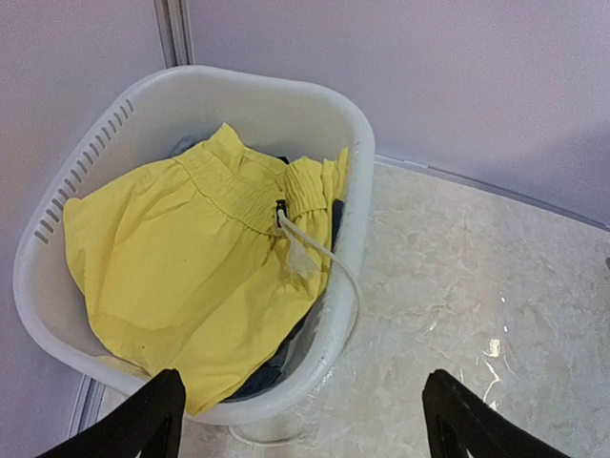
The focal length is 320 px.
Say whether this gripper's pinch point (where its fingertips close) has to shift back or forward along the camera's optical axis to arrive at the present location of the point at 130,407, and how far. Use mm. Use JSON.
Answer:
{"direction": "back", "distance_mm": 27}

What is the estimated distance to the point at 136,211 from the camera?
0.937ft

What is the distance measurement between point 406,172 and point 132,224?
15.54 inches

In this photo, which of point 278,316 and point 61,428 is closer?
point 278,316

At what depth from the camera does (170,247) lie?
29.6 cm

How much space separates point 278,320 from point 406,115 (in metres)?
0.356

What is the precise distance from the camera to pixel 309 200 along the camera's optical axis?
0.268 meters

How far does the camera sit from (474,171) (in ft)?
1.623

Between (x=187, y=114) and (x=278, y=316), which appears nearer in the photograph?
(x=278, y=316)

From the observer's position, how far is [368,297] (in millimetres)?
381

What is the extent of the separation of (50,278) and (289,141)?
1.030 ft

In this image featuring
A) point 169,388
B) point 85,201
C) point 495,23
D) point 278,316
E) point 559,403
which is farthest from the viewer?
point 559,403

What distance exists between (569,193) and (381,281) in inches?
16.95

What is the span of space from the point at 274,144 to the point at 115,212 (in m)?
0.222

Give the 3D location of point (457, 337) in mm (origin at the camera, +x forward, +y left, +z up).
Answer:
(362, -195, -143)

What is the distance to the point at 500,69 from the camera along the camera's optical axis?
0.334 metres

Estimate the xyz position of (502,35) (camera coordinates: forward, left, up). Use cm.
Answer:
(29.6, -24.2, 22.7)

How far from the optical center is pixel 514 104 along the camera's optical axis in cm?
37.0

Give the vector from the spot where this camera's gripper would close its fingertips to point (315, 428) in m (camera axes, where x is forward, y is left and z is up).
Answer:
(0.206, -0.013, -0.165)

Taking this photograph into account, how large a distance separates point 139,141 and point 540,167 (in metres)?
0.609

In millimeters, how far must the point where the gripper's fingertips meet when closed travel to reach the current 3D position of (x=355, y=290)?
141

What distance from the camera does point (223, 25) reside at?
14.39 inches

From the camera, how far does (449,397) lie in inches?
2.97

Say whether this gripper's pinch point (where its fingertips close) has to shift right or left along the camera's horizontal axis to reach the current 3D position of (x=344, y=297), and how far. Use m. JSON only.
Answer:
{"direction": "right", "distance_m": 0.029}

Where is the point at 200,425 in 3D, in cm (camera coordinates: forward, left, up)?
(28.8, 10.8, -21.3)

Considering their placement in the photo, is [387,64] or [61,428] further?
[387,64]

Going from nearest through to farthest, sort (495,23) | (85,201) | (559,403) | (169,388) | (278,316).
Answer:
(169,388), (278,316), (85,201), (495,23), (559,403)
